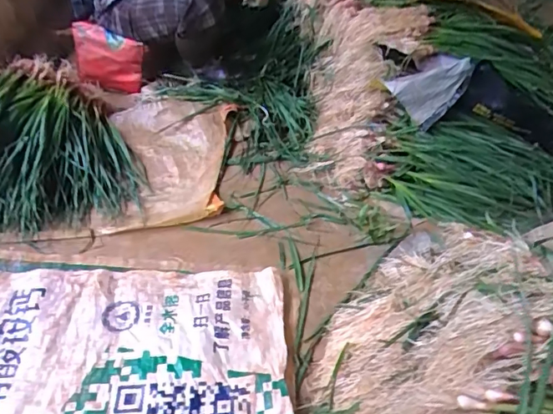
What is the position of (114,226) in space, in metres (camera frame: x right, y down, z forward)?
(-0.376, 0.045, 1.139)

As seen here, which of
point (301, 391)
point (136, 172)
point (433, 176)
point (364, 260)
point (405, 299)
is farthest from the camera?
point (136, 172)

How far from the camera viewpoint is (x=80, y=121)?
1.26 metres

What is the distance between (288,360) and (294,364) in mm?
15

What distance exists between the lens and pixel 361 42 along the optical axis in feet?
3.83

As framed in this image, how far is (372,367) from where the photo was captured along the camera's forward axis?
2.303 ft

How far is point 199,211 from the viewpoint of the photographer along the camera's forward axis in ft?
3.81

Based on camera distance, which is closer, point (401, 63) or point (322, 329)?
point (322, 329)

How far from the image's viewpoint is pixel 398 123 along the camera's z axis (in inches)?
45.75

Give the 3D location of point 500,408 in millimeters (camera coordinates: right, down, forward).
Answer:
(198, 178, 434)

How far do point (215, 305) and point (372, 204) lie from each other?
1.562 feet

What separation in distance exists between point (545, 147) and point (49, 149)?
1.25 metres

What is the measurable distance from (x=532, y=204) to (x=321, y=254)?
0.54m

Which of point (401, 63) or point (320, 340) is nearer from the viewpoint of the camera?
point (320, 340)

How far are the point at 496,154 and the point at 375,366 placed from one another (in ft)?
2.35

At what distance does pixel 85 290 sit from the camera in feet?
3.21

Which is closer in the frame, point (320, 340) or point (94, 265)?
point (320, 340)

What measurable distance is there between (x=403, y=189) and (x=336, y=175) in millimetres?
169

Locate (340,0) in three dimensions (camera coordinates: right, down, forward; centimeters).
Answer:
(15.7, -50.8, 120.7)

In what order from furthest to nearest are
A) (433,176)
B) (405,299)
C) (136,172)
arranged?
(136,172) > (433,176) > (405,299)

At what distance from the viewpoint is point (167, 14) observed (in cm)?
121.5

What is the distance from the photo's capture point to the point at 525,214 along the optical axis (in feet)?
3.92

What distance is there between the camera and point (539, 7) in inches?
56.39
